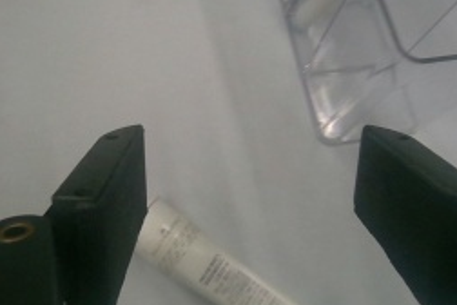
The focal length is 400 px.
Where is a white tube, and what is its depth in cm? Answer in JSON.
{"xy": [173, 245], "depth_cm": 16.1}
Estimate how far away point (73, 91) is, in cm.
20.9
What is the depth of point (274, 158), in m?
0.205
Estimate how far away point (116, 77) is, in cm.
21.4
